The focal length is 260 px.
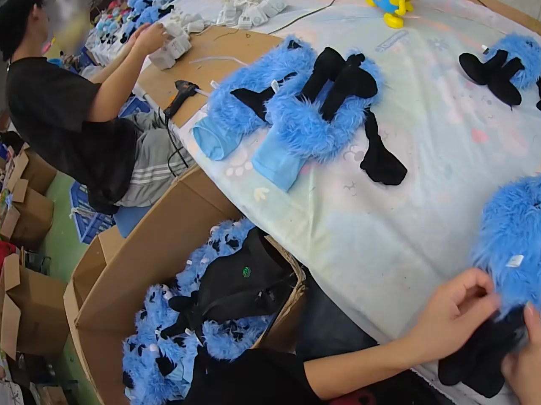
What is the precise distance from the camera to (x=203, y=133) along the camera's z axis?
0.47 meters

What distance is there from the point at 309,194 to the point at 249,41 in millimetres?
524

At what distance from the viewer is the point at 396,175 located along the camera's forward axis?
0.34 meters

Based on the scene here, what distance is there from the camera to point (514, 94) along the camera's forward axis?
0.943ft

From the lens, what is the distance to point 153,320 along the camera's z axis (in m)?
0.64

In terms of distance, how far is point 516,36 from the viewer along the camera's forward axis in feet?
1.00

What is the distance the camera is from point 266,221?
393mm

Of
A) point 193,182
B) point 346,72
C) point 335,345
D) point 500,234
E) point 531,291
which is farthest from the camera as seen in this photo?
point 193,182

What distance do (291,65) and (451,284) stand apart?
448mm

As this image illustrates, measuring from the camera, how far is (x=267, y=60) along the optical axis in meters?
0.47

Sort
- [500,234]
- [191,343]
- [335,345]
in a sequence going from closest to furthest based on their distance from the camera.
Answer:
[500,234] → [335,345] → [191,343]

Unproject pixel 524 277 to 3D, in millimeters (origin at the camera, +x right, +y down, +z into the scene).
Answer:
(214, 65, 135)

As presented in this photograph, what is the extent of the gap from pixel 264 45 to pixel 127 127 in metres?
0.49

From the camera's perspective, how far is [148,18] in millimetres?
1161

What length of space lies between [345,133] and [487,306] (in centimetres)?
31.0

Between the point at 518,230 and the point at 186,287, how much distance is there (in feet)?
2.56

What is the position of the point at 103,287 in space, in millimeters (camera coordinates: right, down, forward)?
(-498, 235, 610)

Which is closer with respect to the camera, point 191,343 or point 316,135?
point 316,135

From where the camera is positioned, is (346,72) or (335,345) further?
(335,345)

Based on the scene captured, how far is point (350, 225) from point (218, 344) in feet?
1.21

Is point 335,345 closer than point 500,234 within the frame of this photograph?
No

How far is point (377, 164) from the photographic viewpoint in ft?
1.13

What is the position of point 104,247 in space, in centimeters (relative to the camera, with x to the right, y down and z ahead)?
(-78.6, 19.5, 101.8)
